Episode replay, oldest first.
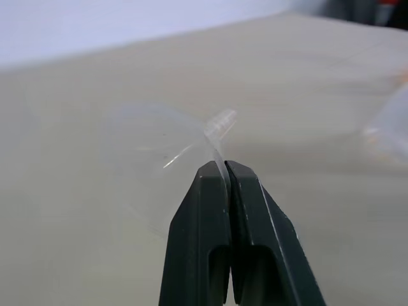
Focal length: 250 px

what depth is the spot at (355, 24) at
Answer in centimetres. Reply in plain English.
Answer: The picture puts the spot at (355, 24) at a depth of 81.3 cm.
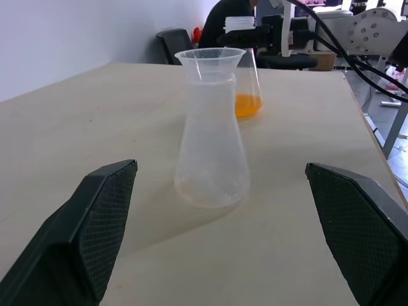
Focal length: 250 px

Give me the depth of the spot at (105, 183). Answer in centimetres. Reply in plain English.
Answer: The range from the camera to the spot at (105, 183) is 7.2 cm.
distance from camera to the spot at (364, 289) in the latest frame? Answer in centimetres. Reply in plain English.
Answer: Relative to the camera, the spot at (364, 289) in the latest frame sits at a depth of 6.7 cm.
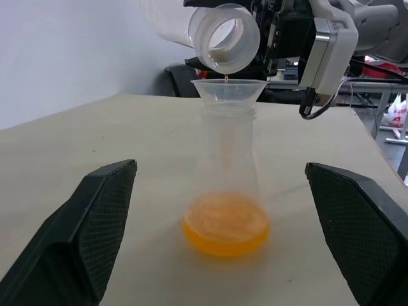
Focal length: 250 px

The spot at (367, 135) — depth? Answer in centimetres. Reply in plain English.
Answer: Measured from the camera, the spot at (367, 135) is 52.8 cm away.
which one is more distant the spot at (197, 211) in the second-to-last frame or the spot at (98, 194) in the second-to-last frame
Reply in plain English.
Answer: Of the spot at (197, 211) in the second-to-last frame and the spot at (98, 194) in the second-to-last frame, the more distant from the viewpoint is the spot at (197, 211) in the second-to-last frame.
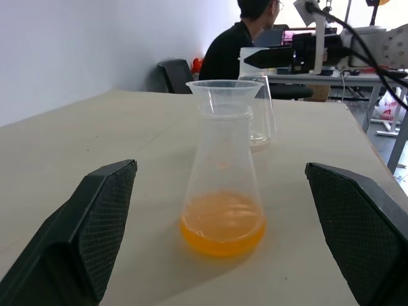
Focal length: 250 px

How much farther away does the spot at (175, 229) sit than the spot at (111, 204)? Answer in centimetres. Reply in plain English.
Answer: In this image, the spot at (175, 229) is behind the spot at (111, 204) by roughly 18.8 cm.
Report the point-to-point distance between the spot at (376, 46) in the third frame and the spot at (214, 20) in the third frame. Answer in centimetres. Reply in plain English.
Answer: The actual distance between the spot at (376, 46) in the third frame and the spot at (214, 20) in the third frame is close to 18.6 cm.
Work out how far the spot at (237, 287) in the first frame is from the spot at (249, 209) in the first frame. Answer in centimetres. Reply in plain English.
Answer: The actual distance between the spot at (237, 287) in the first frame and the spot at (249, 209) in the first frame is close to 2.1 cm.
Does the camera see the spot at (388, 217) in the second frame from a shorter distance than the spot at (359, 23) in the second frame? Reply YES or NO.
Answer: YES
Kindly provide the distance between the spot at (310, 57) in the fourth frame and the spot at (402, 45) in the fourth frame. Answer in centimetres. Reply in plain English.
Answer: From the spot at (310, 57) in the fourth frame to the spot at (402, 45) in the fourth frame it is 10.7 cm.
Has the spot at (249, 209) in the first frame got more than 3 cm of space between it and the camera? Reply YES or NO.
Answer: YES
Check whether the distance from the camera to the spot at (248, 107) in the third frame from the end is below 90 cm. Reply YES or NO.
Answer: YES
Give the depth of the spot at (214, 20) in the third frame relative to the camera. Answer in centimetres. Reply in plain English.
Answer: The distance between the lens and the spot at (214, 20) in the third frame is 19.2 cm.
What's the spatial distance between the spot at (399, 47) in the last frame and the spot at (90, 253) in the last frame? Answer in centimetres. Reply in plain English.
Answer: The estimated distance from the spot at (90, 253) in the last frame to the spot at (399, 47) in the last frame is 39.8 cm.
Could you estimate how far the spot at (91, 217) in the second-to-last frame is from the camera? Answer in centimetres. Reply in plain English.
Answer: The distance from the camera to the spot at (91, 217) in the second-to-last frame comes out to 6.3 cm.
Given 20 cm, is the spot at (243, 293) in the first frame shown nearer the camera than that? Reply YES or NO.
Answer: YES
